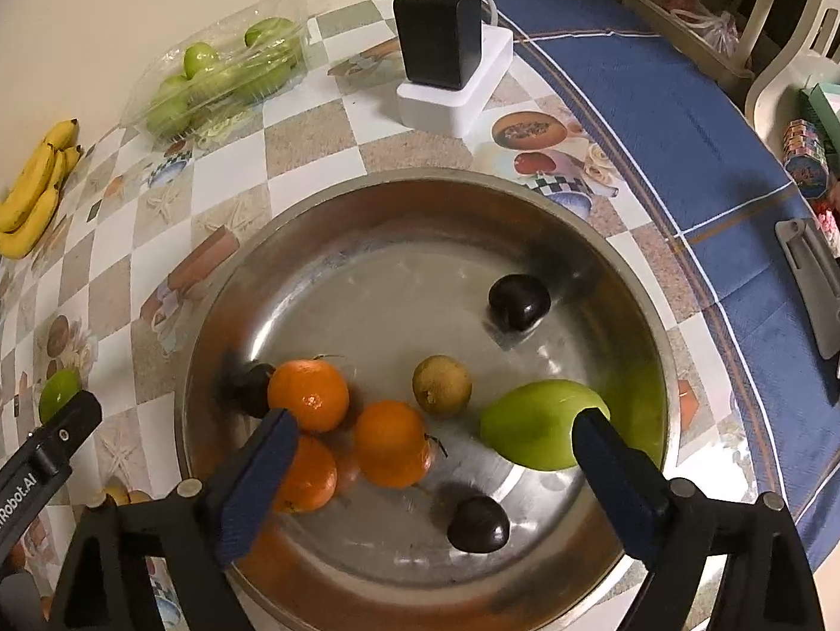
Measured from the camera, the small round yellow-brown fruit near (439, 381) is 147 mm away.
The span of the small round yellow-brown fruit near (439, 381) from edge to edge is 25 mm.
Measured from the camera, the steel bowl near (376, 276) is 187 mm away.
